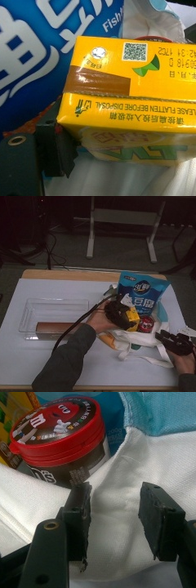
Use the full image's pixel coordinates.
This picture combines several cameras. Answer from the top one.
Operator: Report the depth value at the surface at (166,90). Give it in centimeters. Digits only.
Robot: 6.3
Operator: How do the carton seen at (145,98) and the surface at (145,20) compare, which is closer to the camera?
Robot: carton seen at (145,98)
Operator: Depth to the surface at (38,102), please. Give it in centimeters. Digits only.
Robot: 10.3
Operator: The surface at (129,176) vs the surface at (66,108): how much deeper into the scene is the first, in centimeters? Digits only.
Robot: 11.0
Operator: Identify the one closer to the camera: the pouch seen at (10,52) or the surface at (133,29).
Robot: pouch seen at (10,52)
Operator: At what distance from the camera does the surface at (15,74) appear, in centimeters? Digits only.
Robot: 8.4
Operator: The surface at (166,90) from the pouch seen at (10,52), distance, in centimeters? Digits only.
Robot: 6.5
